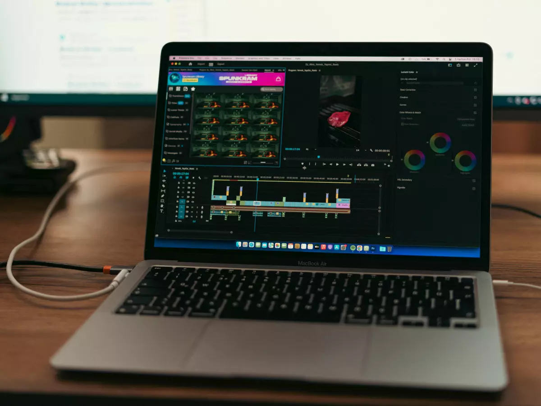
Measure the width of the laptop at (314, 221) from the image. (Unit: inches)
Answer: approximately 12.1 in
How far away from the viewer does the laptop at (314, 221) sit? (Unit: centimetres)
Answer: approximately 71.1 cm
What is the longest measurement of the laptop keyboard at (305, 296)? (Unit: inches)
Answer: approximately 9.7 in
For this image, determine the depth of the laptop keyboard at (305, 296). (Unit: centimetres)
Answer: approximately 62.9 cm
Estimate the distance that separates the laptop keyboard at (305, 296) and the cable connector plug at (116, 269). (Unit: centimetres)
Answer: approximately 17.0 cm
